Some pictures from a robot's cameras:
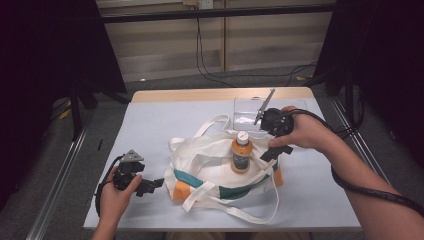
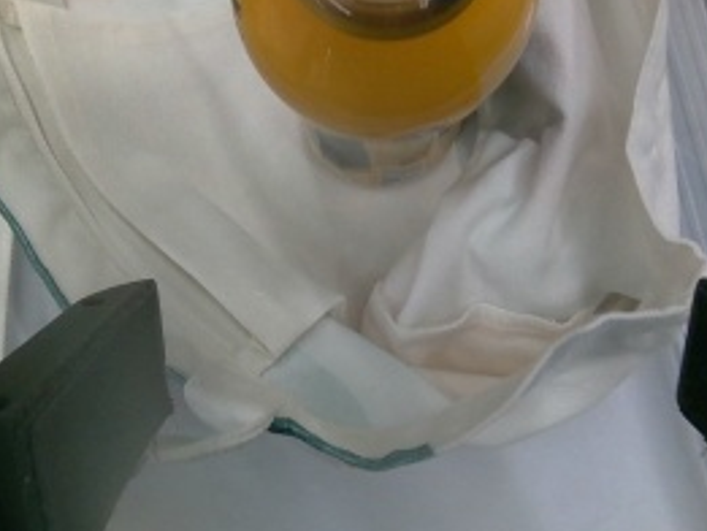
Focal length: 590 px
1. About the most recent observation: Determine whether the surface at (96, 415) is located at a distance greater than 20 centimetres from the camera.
nope
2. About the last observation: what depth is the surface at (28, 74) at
about 18.9 centimetres
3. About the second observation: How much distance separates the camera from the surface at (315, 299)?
about 18.5 centimetres
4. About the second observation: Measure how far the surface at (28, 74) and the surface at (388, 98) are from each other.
about 13.3 centimetres
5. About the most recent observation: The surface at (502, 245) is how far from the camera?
about 18.6 centimetres
